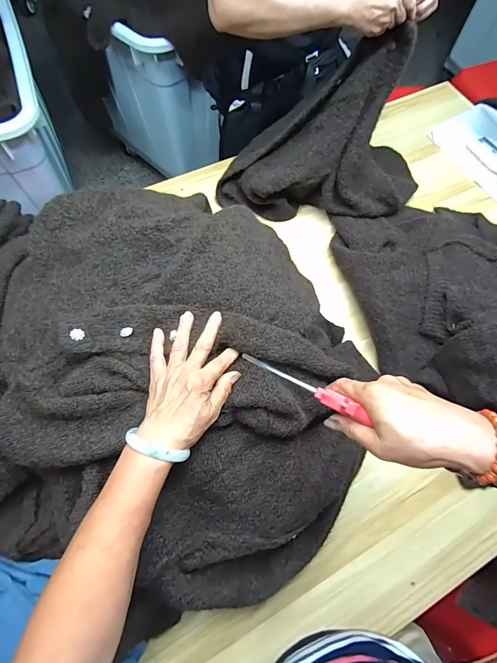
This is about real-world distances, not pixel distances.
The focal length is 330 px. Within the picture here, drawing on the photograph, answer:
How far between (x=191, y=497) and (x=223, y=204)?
632 mm

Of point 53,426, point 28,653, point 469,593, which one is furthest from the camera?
point 469,593

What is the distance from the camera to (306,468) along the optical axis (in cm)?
46.1

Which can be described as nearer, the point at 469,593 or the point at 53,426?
the point at 53,426

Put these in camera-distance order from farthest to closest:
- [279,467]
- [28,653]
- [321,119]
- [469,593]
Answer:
[469,593] > [321,119] > [279,467] > [28,653]

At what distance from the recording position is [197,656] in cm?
48.6

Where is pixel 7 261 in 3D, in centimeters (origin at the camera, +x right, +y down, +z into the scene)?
(-40.0, -11.6, 54.3)

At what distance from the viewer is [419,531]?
560mm

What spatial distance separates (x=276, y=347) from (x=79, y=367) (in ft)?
0.800

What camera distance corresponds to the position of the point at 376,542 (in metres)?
0.556

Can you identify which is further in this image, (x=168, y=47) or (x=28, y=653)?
(x=168, y=47)

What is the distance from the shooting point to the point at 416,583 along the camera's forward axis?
0.535 meters

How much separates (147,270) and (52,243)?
0.529ft

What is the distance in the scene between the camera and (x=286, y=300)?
1.461 feet

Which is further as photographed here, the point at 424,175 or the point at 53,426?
the point at 424,175

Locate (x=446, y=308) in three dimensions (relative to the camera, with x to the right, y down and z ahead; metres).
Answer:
(0.355, -0.042, 0.588)

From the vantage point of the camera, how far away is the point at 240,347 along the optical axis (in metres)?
0.410

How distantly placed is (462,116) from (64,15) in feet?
4.162

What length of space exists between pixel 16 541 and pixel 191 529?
227 mm

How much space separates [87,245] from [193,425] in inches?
11.45

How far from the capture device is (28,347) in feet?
1.451

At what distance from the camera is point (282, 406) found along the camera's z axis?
40.0cm

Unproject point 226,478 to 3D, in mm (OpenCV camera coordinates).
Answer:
(-27, 182, 405)
